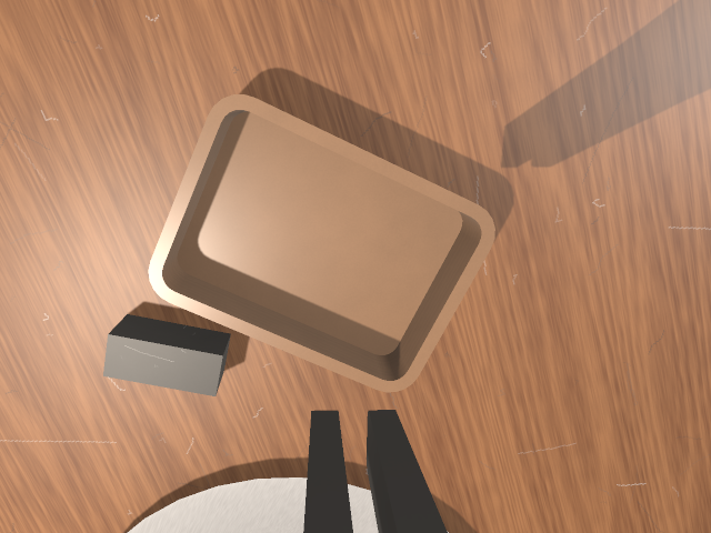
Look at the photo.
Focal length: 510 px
Prompt: How much distance separates the camera from the tray located at (x=317, y=245)?
Response: approximately 25.2 centimeters

Prompt: How far is point (x=298, y=381) from where the picture was taken?
Response: approximately 27.4 centimeters

Prompt: Distance of the block located at (x=167, y=354) from the lens?
Response: approximately 23.5 centimeters

Prompt: So is point (x=694, y=361) further from the camera than 20 centimeters, would you say?
Response: yes

Prompt: please estimate depth for point (x=443, y=201)
Response: approximately 22.4 centimeters

Prompt: how far away is point (x=702, y=166) from the camera in this shot
Response: approximately 26.4 centimeters

Prompt: Give the depth of point (x=89, y=463) relative to the camera.
Response: approximately 27.5 centimeters

Prompt: How far apart, point to point, are the tray located at (x=317, y=245) and point (x=443, y=201)?
Response: approximately 6.6 centimeters

